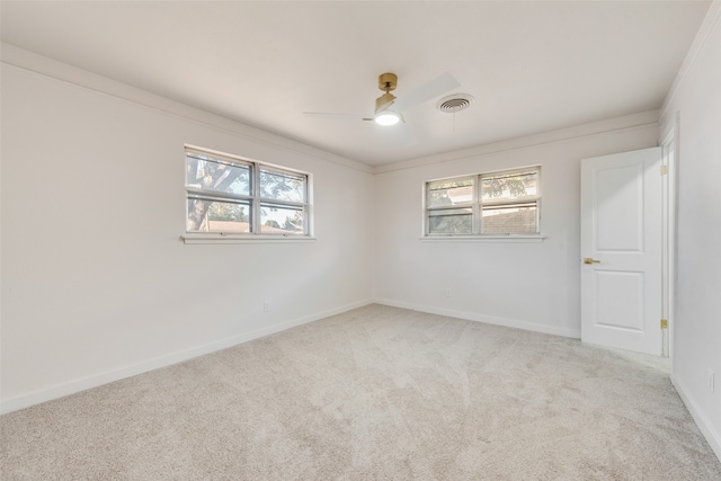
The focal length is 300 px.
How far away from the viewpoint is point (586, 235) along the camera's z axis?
321 cm

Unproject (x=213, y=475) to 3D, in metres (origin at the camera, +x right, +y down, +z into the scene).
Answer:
(-0.72, 1.15, 1.47)

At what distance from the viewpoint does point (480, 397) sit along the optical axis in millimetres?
2156

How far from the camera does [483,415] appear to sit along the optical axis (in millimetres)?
1938

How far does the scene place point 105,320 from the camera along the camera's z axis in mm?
2396

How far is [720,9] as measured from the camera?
155 cm

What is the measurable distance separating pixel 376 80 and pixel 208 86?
139 centimetres

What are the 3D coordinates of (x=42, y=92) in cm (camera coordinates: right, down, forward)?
(-226, -105, 213)

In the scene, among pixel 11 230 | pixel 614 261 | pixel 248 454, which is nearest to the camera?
pixel 248 454

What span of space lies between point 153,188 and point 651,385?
4374mm

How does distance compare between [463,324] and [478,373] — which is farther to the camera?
[463,324]

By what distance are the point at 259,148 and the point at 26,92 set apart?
1809mm

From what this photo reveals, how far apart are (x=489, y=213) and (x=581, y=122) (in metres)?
1.40

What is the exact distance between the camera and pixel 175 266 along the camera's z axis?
2.80 meters

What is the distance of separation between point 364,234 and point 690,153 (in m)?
3.74

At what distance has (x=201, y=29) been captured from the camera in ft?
6.00

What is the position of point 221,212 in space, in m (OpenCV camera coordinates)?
(-1.51, -0.30, 3.25)

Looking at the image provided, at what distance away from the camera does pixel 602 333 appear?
3133mm

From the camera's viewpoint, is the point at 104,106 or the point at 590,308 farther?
the point at 590,308

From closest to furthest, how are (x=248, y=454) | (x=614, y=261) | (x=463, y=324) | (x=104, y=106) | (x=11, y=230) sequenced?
(x=248, y=454)
(x=11, y=230)
(x=104, y=106)
(x=614, y=261)
(x=463, y=324)

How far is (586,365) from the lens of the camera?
2.66 meters

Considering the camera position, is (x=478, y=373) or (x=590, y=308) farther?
(x=590, y=308)

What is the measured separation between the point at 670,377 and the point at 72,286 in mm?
4669
